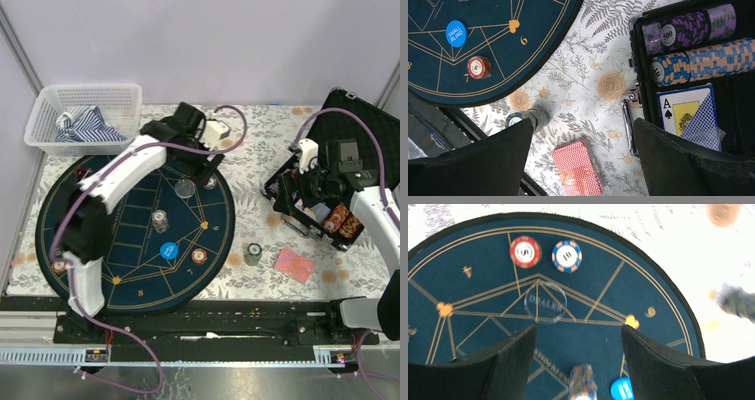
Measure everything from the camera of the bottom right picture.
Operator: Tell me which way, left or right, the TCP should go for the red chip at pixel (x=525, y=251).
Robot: left
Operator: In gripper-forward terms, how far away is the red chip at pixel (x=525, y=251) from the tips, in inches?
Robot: about 4.8 in
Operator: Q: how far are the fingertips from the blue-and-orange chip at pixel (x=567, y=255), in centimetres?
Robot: about 12.0 cm
